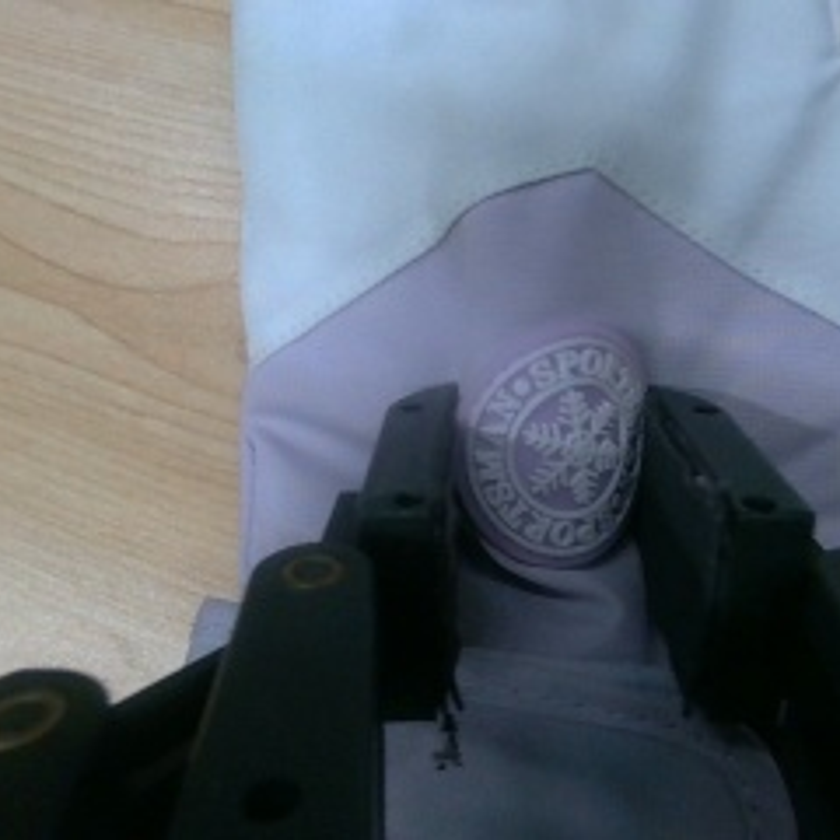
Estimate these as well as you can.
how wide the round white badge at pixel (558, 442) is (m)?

About 0.022 m, judging by the image.

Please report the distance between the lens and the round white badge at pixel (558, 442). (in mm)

The depth is 92 mm.

